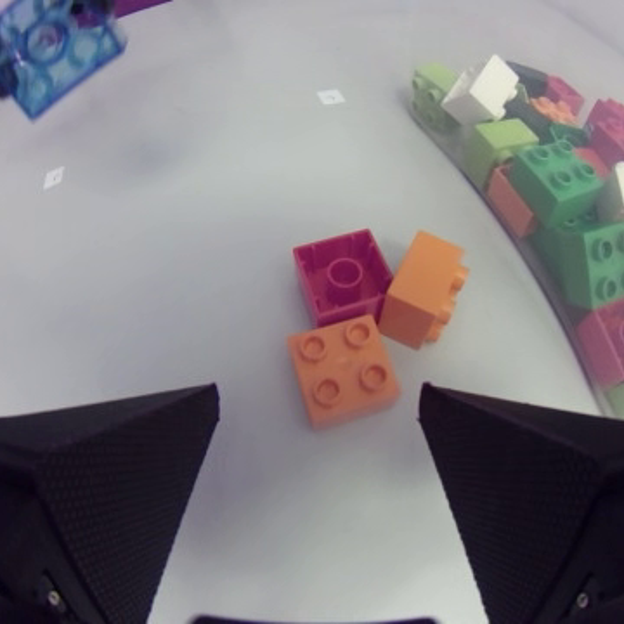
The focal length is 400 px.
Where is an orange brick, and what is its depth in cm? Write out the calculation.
Location: (337, 354)
Edge pixels: (330, 327), (358, 416)
Size in the image = √((358 − 330)² + (416 − 327)²) = 93 px
Actual size ≈ 3.2 cm
Distance = focal length × actual size / size in the image = 400 × 3.2 / 93 = 13.8 cm
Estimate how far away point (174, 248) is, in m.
0.181
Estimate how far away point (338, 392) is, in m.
0.124
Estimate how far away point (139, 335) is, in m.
0.158
